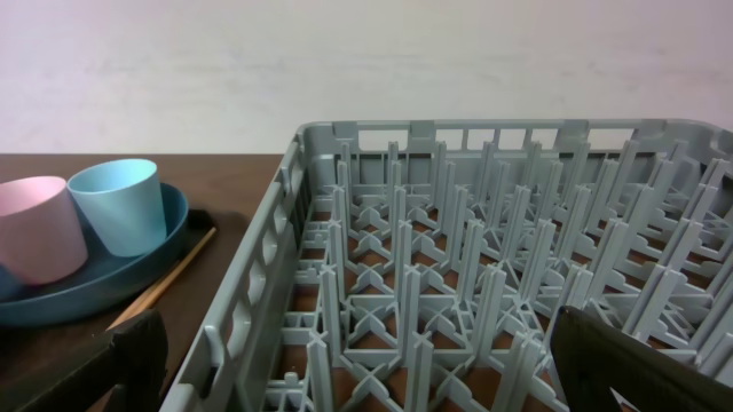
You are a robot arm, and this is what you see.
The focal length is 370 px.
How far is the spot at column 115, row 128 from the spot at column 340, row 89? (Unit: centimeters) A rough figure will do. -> around 39 centimeters
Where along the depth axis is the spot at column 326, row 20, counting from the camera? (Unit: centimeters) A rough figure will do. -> around 52 centimeters
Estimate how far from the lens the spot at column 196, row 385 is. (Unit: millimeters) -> around 163 millimeters
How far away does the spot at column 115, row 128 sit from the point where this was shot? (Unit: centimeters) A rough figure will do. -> around 61 centimeters
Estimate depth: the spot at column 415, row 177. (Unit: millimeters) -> around 472 millimeters
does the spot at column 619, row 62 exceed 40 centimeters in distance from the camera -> yes
